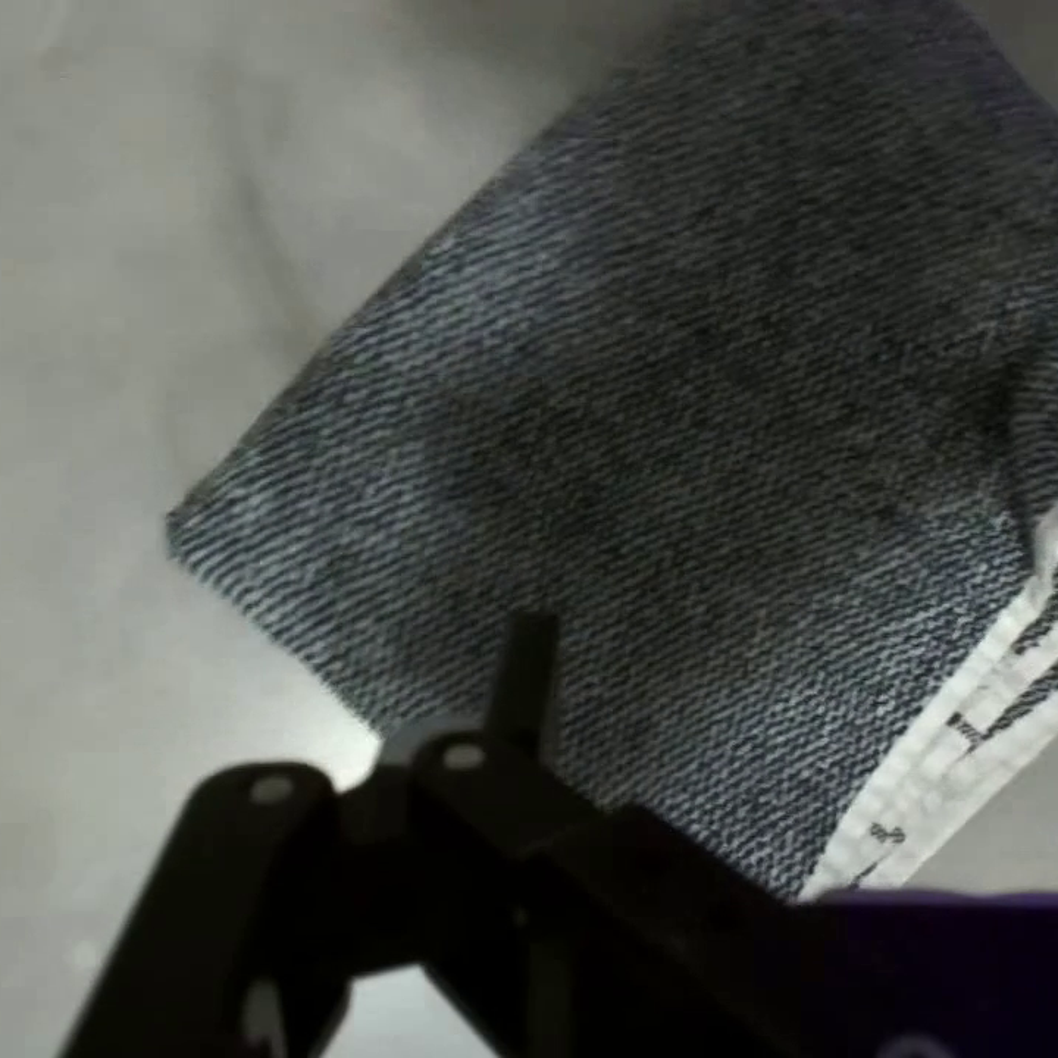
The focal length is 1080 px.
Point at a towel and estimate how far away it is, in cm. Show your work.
Location: (813, 398)
Edge pixels: (480, 194), (1036, 751)
Size in pixels = sqrt((1036 - 480)**2 + (751 - 194)**2) = 787 px
Actual size ~ 21.9 cm
Distance = focal length * actual size / size in pixels = 1080 * 21.9 / 787 = 30.1 cm
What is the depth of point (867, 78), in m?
0.27
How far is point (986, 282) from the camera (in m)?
0.28
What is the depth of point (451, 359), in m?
0.27
